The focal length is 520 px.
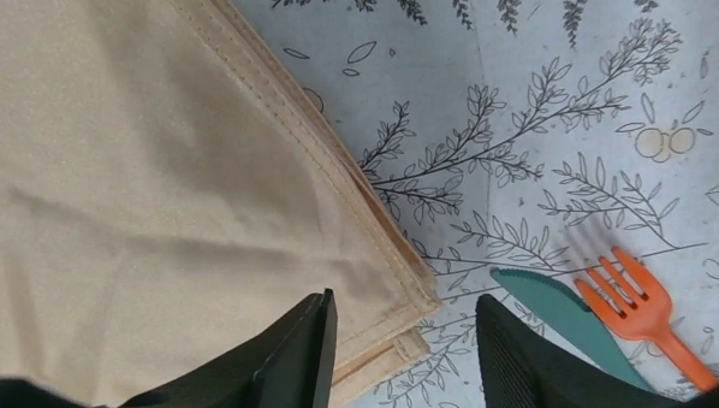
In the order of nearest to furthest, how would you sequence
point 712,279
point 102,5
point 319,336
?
point 319,336 → point 102,5 → point 712,279

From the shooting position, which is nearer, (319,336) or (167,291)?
(319,336)

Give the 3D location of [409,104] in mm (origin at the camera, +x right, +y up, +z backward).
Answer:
(15, 29, -151)

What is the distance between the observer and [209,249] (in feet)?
0.544

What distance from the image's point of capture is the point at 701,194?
0.157 m

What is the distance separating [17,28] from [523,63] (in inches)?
5.37

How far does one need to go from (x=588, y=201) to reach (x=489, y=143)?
0.038 metres

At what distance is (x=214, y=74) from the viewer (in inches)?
5.84

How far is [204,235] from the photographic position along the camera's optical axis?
0.164 metres

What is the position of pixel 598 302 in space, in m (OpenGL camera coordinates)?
(0.081, -0.034, -0.167)

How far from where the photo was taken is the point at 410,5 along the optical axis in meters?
0.142

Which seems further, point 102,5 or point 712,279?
point 712,279

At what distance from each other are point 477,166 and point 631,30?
58mm

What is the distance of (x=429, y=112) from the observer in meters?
0.151

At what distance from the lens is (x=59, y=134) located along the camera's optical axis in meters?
0.155

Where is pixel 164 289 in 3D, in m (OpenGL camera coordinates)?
(-0.062, -0.028, -0.171)

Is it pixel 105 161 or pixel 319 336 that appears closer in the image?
pixel 319 336

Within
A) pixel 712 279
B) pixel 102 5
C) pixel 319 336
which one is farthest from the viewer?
pixel 712 279

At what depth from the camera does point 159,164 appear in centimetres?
15.7

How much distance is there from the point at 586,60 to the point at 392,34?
0.184ft

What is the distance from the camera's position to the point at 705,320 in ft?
0.563

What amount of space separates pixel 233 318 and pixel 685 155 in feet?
0.507

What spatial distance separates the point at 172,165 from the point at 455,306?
0.099 m
